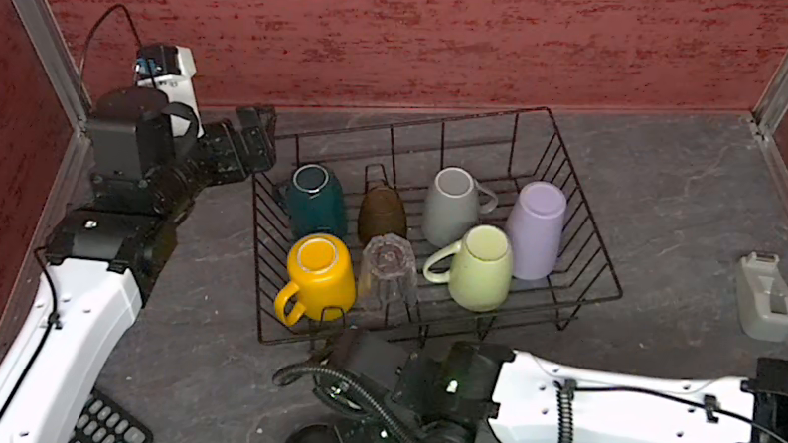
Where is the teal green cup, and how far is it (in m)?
(314, 199), 0.951 m
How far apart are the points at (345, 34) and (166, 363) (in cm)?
55.9
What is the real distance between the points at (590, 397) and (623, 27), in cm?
76.8
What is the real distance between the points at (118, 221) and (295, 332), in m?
0.41
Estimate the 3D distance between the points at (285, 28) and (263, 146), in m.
0.48
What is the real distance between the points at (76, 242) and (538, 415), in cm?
37.2
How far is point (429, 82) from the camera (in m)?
1.23
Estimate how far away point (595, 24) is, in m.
1.13
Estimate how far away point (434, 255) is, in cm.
94.9
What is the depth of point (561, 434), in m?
0.48
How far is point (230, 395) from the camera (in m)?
0.92
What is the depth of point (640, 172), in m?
1.17
